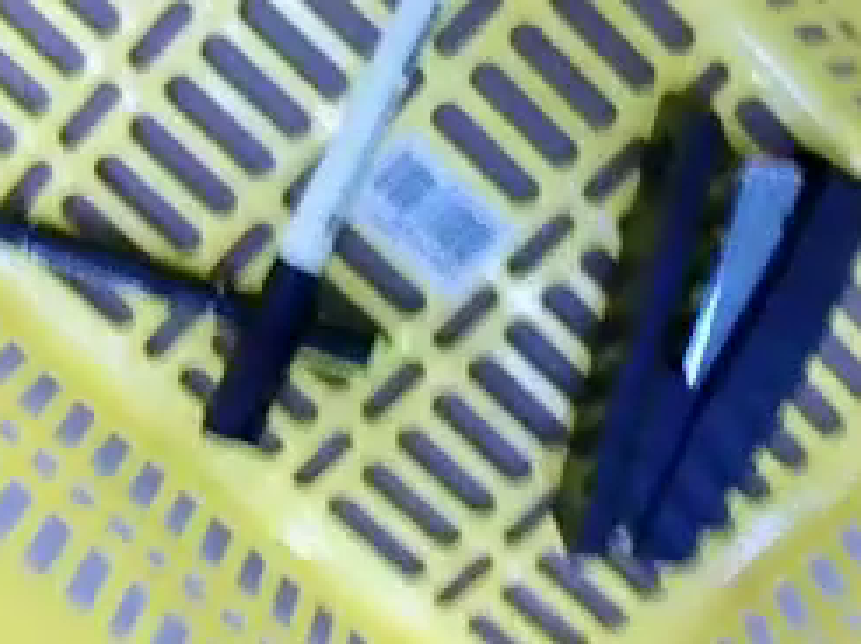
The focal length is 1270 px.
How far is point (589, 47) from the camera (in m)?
0.309
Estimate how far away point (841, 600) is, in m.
0.318
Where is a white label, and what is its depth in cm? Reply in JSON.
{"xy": [442, 232], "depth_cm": 32.0}
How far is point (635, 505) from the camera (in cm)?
31.7
